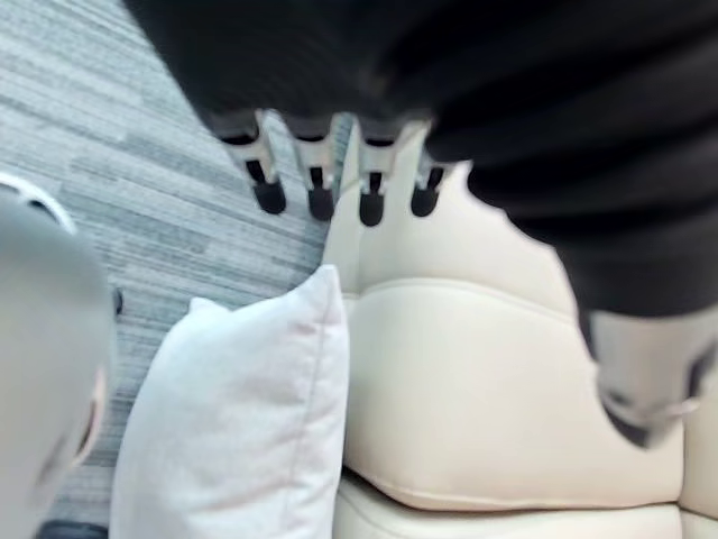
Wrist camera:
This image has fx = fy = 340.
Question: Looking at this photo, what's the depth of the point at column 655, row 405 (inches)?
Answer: approximately 4.0 in

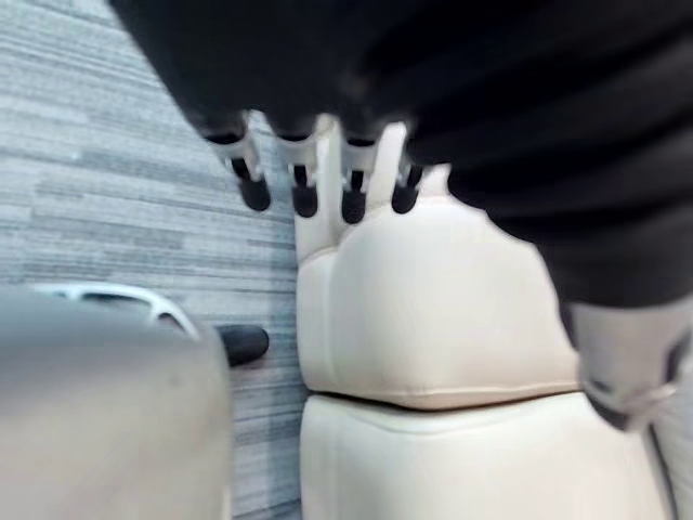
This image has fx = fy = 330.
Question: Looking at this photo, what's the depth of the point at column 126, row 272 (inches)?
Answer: approximately 19.9 in

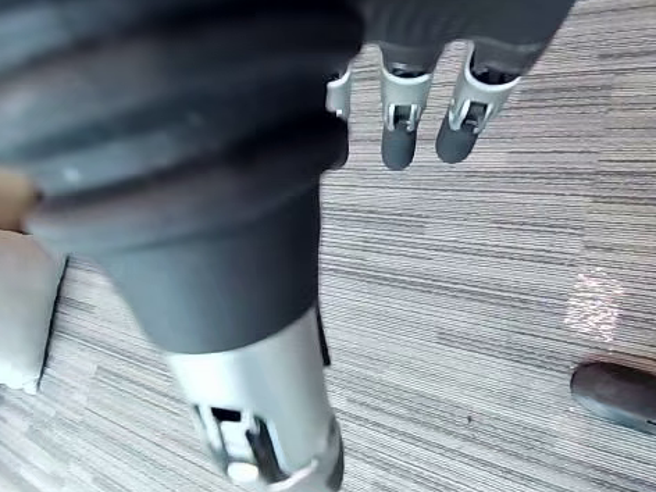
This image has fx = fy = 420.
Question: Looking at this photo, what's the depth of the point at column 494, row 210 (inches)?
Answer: approximately 23.7 in

